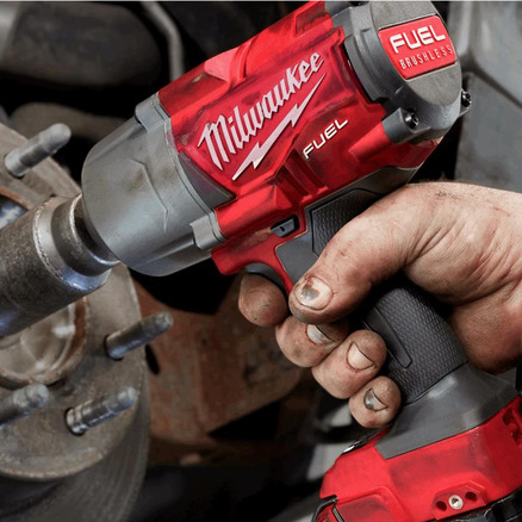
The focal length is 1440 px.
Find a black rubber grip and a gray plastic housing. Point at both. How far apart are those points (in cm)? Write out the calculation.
Black rubber grip: at (395, 309), depth ~ 69.8 cm
Gray plastic housing: at (149, 197), depth ~ 68.9 cm
Offset in the image plane ~ 13.1 cm
Depth offset = 69.8 - 68.9 = 0.9 cm
Total distance = sqrt(offset in the image plane**2 + depth offset**2) = sqrt(13.1**2 + 0.9**2) = 13.1 cm
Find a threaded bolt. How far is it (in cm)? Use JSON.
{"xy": [11, 408], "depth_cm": 75.9}
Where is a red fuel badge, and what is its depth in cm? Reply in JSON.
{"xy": [418, 47], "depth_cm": 63.5}
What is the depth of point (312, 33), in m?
0.65
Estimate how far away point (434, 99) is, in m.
0.63
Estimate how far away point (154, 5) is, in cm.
103.6
